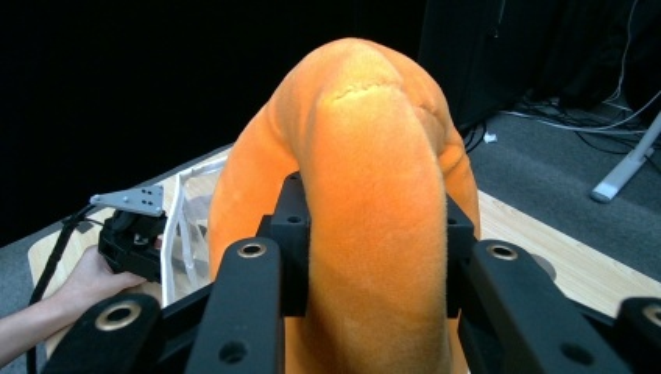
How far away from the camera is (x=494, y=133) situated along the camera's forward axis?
173.4 centimetres

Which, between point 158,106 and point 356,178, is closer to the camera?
point 356,178

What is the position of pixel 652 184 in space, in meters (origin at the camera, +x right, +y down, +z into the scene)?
(1.333, -0.008, 1.391)

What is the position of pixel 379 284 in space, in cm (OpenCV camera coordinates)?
(1.0, 2.0, 6.8)

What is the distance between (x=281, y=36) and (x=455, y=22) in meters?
0.741

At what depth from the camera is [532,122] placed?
1.784m

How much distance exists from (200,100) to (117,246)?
116.6 centimetres

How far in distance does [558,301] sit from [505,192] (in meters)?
1.532

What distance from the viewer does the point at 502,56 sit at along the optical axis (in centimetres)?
151.9

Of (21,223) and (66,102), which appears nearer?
(66,102)

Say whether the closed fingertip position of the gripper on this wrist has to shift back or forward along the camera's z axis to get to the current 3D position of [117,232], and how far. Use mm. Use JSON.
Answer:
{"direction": "forward", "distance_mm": 278}

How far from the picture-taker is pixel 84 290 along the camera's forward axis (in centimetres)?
40.0

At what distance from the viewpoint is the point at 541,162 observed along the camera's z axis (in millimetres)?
1542

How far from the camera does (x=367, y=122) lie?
6.8 centimetres

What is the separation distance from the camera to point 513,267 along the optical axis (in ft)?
0.220

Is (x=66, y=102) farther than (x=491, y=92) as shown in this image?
No

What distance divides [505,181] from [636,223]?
46.3 centimetres

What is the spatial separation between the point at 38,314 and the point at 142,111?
108.5cm

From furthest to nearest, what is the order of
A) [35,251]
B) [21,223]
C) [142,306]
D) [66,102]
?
[21,223]
[66,102]
[35,251]
[142,306]

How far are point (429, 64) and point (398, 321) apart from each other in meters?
1.592

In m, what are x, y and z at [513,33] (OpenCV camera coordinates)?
(0.804, -0.670, 1.471)

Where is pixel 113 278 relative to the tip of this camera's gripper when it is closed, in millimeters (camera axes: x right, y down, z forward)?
(-273, 105, 297)

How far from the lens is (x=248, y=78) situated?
4.977 ft

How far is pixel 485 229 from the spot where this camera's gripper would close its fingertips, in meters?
0.436

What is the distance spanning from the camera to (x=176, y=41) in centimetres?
125.2

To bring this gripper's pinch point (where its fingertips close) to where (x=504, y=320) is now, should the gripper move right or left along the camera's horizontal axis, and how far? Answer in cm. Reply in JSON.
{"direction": "right", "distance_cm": 2.0}

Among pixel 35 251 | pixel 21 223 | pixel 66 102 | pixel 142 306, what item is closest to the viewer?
pixel 142 306
